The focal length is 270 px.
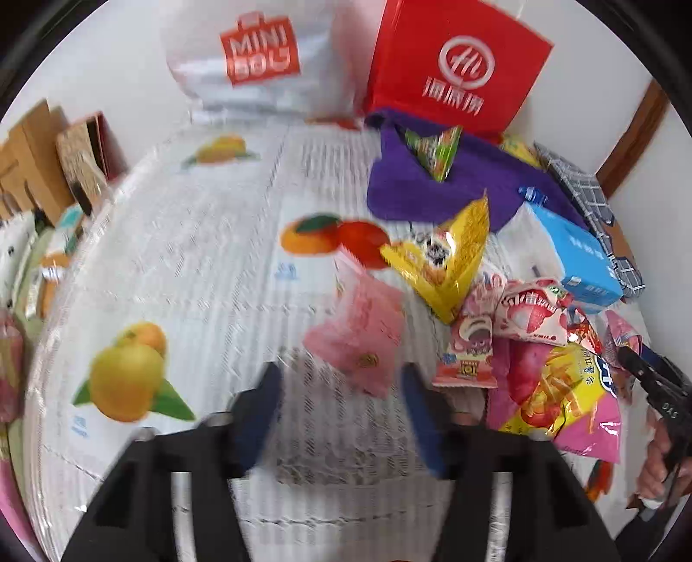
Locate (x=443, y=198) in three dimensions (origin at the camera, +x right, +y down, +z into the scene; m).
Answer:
(0.088, -0.088, 0.204)

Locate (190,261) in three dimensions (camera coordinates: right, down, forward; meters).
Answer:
(-0.104, -0.027, 0.161)

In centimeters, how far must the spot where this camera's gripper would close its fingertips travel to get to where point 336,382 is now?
1.3

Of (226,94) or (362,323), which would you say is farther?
(226,94)

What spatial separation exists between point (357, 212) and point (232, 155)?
6.02 inches

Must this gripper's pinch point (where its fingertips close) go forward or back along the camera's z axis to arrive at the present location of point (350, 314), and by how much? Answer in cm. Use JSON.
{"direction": "forward", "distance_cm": 3.1}

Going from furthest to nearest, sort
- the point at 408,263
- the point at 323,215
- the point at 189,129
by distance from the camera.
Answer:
1. the point at 189,129
2. the point at 323,215
3. the point at 408,263

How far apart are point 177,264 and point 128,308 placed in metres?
0.047

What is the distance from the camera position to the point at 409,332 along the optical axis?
0.164m

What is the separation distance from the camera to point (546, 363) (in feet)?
0.393

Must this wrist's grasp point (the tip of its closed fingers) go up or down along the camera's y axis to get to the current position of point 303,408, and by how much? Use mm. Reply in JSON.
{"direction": "down", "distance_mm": 21}

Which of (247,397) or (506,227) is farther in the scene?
(506,227)

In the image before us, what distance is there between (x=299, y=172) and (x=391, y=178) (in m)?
0.091

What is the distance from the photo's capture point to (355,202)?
22.1 cm

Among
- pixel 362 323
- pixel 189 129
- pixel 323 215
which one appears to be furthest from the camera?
pixel 189 129

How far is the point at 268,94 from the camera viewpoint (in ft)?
0.827

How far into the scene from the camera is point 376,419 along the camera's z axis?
0.130 metres

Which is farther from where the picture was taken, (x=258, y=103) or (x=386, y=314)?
(x=258, y=103)

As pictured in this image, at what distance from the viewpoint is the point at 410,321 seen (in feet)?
0.550

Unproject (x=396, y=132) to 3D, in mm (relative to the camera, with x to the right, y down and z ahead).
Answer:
(62, -188, 251)

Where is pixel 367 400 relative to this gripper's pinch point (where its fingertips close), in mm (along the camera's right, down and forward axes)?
(14, 19, 5)

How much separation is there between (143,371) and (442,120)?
18.14 inches

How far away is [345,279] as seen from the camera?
17.5 centimetres

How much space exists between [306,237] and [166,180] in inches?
6.58

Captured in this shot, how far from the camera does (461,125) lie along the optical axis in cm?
32.0

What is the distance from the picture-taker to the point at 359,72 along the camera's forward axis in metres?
0.319
